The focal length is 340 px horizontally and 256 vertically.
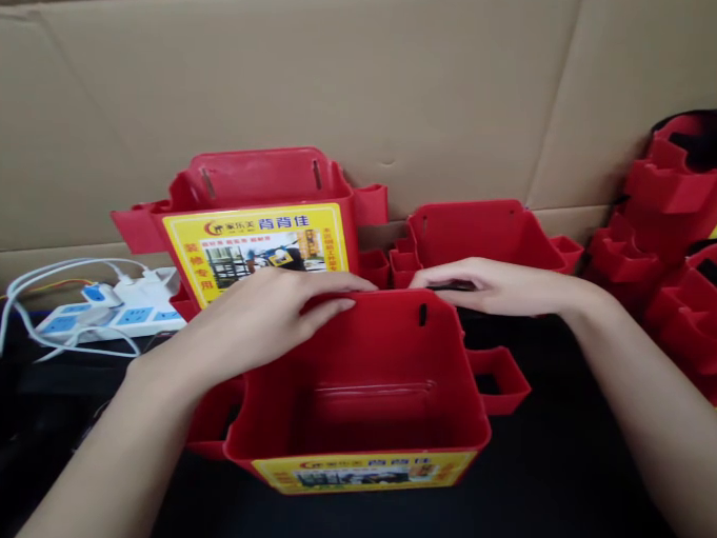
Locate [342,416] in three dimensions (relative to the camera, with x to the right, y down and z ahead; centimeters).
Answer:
(-1.5, 18.2, 32.7)

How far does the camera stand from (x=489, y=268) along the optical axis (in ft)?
0.789

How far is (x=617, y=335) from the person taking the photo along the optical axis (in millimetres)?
211

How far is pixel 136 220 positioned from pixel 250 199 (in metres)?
0.121

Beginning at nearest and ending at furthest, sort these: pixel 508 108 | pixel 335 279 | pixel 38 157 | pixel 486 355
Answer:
pixel 335 279
pixel 486 355
pixel 508 108
pixel 38 157

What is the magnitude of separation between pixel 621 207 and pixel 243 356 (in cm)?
44.9

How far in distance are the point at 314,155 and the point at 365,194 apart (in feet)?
0.307

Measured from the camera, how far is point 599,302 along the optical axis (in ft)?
0.712

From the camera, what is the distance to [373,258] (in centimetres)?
37.2

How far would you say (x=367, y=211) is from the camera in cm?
28.8

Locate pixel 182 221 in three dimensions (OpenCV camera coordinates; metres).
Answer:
(-0.126, -0.045, 0.245)

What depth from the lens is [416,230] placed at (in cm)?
40.0

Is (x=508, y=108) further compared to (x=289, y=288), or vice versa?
(x=508, y=108)

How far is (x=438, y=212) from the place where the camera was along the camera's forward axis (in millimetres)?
385

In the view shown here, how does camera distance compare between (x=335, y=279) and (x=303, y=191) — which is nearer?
(x=335, y=279)

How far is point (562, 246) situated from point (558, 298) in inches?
7.97

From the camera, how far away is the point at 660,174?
0.943 feet

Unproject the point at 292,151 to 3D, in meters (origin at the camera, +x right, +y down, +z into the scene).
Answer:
(-0.064, -0.152, 0.323)

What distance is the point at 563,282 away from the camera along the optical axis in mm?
225

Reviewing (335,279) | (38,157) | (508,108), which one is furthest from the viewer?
(38,157)

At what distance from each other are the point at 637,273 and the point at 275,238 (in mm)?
372

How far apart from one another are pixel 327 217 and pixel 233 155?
14.4cm

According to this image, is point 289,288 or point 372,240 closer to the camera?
point 289,288
